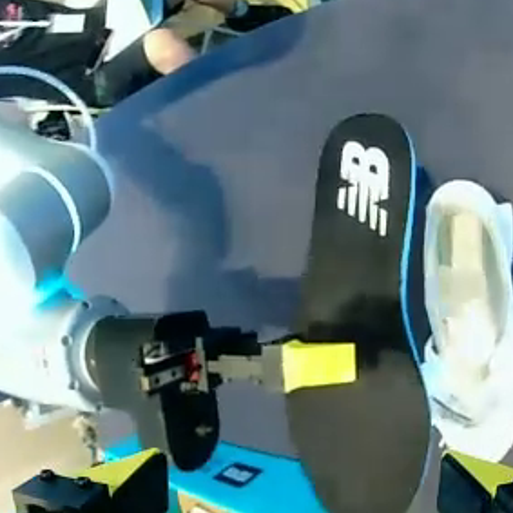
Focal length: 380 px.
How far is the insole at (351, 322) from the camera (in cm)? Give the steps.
True size ≈ 6.7 cm
Endpoints: (294, 326), (408, 320)
Size in the image = √((408 - 294)² + (326 - 320)²) = 114 px
Depth = focal length · true size / size in the image = 380 · 6.7 / 114 = 22.3 cm
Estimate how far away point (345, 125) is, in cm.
21.9
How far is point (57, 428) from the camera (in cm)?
205.5
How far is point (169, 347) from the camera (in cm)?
20.9
